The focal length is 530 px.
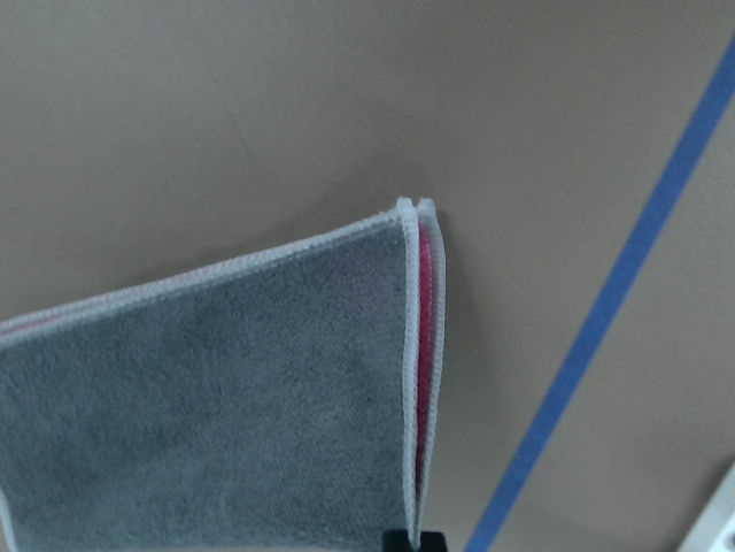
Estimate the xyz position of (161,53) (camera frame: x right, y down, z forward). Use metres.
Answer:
(-0.085, -0.091, 0.219)

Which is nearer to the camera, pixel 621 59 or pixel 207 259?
pixel 621 59

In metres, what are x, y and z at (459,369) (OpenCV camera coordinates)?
(0.040, 0.041, 0.229)

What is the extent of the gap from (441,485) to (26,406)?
0.183m

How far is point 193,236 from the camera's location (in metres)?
0.230

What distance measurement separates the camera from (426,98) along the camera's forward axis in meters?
0.209

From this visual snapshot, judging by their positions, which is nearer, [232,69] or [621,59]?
[621,59]

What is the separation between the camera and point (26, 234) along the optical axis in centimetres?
24.0

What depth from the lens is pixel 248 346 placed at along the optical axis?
0.215 m

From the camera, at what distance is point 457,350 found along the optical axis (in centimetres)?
22.7

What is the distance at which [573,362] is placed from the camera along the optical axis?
8.79 inches

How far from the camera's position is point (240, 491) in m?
0.215

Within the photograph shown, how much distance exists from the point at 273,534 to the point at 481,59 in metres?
0.203

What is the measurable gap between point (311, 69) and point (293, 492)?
0.556 ft

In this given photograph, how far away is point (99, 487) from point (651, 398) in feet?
0.777

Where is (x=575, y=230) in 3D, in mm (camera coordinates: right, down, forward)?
(83, -17, 212)

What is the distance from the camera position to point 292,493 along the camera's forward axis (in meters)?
0.211

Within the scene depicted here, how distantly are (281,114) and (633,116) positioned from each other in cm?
13.7

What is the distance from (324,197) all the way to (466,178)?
59 mm

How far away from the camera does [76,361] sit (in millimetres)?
221
